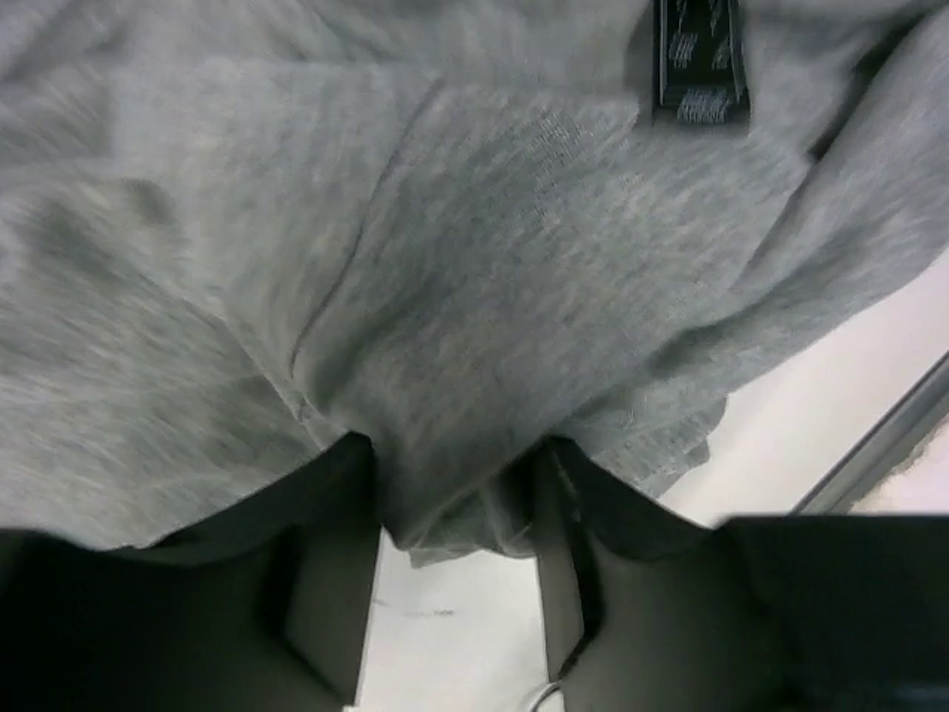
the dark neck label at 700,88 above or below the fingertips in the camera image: above
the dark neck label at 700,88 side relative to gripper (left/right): right
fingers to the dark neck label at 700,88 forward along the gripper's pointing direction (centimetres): 3
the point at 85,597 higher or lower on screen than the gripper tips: lower
